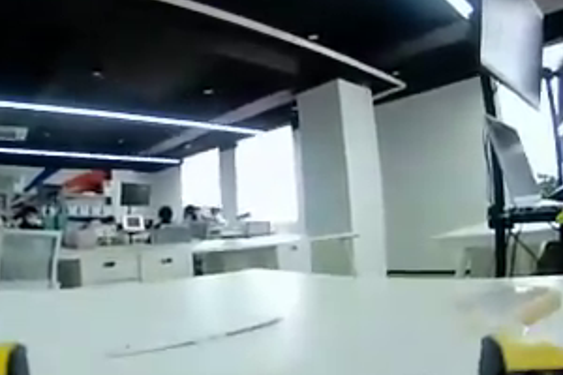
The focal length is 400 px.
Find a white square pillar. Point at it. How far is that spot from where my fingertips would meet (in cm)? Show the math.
Where the fingertips would meet: pixel (241, 317), depth ≈ 12.4 cm
White square pillar: pixel (338, 130), depth ≈ 478.8 cm
Ahead = object depth - fingertip depth = 478.8 - 12.4 = 466.4 cm
Right of the fingertips ≈ 110.7 cm
Down from the fingertips ≈ -47.4 cm
Total distance = sqrt(ahead^2 + right^2 + down^2) = sqrt(466.4^2 + 110.7^2 + (-47.4)^2) = 481.7 cm
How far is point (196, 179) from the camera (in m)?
6.76
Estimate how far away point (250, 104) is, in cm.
592.7
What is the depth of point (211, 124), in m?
6.38
